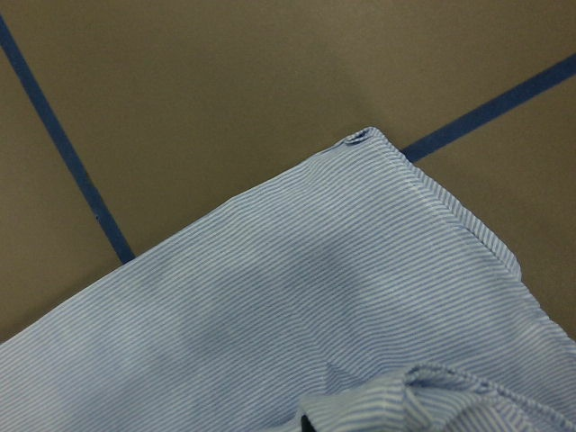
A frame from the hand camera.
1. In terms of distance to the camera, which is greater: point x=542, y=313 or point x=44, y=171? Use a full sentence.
Comparing how far point x=542, y=313 and point x=44, y=171 are from the camera, the farther is point x=44, y=171.
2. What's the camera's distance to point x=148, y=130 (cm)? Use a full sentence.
From where the picture was taken, point x=148, y=130 is about 25.1 cm away.
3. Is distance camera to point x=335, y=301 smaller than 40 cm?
yep
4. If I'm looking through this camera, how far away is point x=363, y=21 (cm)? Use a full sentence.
In camera coordinates, point x=363, y=21 has a depth of 23.1 cm.
